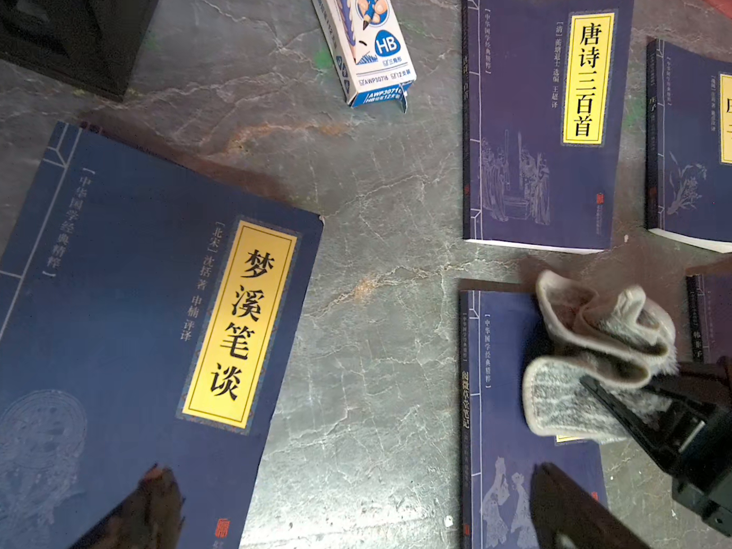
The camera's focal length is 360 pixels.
Which is it for the larger blue book at (503, 331) to reach the yellow title label at (230, 362): farther from the camera, or closer to it?
=> closer
Pretend the robot grabs the grey cloth at (612, 333) and brings it to the yellow title label at (230, 362). Does the gripper carry it left or right in the frame?
=> left
To bring the larger blue book at (503, 331) to the yellow title label at (230, 362), is the motion to the right or to the left in the image?
=> left
Is the yellow title label at (230, 362) narrower than 10mm or not? Write 1 for yes and 0 for no.
=> 0
